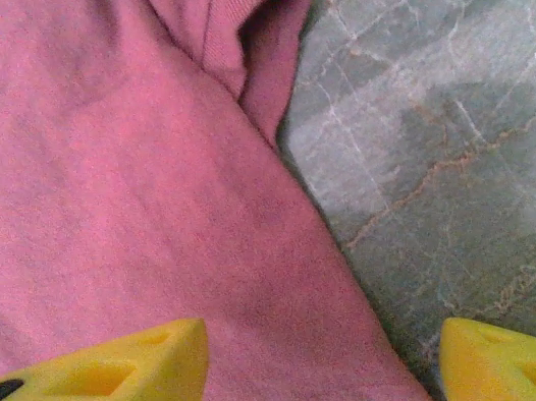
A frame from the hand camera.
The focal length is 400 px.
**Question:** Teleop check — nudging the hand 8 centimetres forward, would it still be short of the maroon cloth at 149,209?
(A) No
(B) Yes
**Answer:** A

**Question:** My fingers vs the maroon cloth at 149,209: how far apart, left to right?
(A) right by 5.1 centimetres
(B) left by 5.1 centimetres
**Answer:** B

